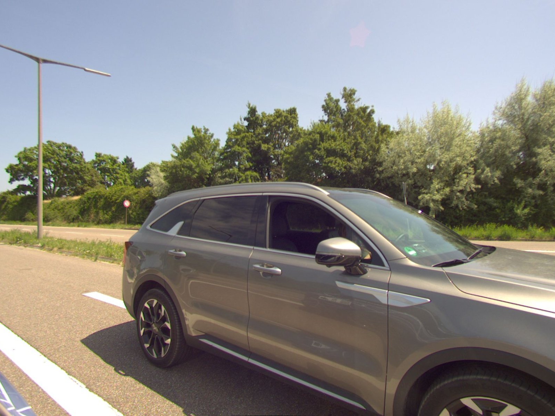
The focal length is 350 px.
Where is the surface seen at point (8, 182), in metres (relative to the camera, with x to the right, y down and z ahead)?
(-43.73, -4.01, 55.45)

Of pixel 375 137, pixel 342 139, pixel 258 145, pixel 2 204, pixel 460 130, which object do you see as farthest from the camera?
pixel 2 204

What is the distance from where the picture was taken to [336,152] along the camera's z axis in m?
23.0

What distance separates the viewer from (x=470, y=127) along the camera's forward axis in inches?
873

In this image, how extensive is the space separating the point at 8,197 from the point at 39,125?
61574 mm

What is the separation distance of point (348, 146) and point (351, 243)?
21.3m

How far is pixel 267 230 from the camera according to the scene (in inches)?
102

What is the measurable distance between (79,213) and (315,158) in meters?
35.8

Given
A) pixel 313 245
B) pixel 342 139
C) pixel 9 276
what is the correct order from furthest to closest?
pixel 342 139 → pixel 9 276 → pixel 313 245

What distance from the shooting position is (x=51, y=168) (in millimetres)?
54364

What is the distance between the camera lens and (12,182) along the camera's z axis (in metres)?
55.7

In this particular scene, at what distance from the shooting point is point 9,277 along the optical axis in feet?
26.7

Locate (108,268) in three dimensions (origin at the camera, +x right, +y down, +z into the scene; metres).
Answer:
(-4.55, 1.58, 9.21)

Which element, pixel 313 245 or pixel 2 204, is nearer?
pixel 313 245

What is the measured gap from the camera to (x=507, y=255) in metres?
2.47

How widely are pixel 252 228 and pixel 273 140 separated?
29527 millimetres

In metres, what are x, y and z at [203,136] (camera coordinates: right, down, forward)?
(-6.34, -5.97, 29.33)

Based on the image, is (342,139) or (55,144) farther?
(55,144)

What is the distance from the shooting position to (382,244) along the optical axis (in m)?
3.22

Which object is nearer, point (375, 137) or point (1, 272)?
point (1, 272)

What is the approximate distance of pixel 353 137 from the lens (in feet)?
80.4

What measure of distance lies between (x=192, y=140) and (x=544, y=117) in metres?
24.3

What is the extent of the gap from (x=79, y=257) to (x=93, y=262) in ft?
5.76
